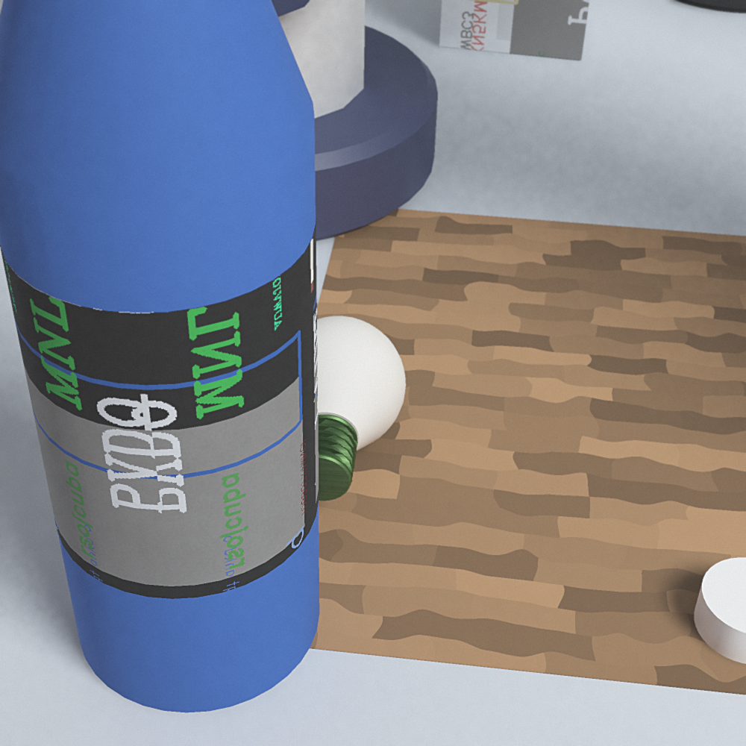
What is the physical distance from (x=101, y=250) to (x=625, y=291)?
253mm

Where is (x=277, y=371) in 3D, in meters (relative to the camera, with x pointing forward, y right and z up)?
(0.238, -0.018, 0.000)

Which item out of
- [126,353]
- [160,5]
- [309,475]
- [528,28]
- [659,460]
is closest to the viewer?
[160,5]

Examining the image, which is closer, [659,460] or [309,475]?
[309,475]

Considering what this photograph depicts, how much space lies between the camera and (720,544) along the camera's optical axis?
0.334m

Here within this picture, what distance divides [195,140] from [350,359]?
140 mm

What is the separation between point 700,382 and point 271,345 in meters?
0.196

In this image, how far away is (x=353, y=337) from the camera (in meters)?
0.339

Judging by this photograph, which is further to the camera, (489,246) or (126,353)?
(489,246)

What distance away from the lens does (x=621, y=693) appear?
0.296 metres

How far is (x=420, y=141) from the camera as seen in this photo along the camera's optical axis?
45.2 cm

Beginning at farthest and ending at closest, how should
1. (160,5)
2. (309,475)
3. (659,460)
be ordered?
(659,460)
(309,475)
(160,5)

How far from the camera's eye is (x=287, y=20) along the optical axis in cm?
41.6

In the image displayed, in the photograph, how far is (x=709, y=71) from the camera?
22.09 inches

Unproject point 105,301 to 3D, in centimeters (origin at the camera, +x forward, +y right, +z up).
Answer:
(21.5, -4.6, 1.2)

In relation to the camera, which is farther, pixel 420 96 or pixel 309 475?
pixel 420 96

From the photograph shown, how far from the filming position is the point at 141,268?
8.29 inches

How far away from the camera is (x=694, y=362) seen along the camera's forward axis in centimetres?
39.5

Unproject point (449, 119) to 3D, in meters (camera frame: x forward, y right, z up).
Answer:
(0.520, 0.032, 0.106)

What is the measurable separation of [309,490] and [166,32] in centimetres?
11.2

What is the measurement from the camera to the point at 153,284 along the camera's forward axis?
0.213m

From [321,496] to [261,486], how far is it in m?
0.075

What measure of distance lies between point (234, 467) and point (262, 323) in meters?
0.033
